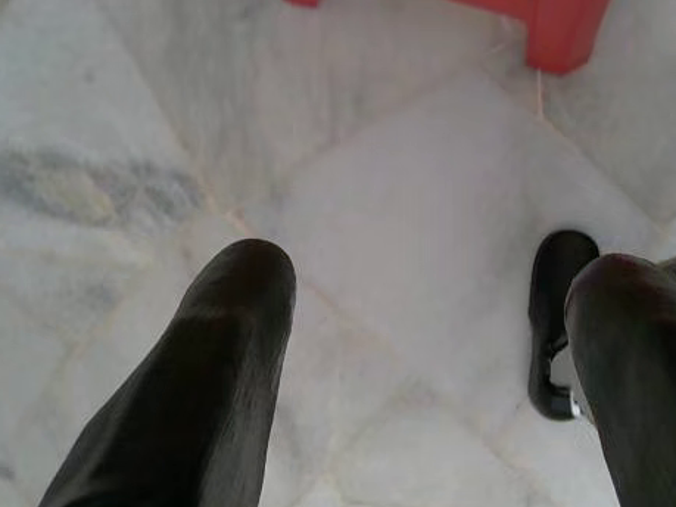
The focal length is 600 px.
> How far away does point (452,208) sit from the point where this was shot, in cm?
~62.9 cm.
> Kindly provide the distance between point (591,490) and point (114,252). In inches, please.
~23.3 in.
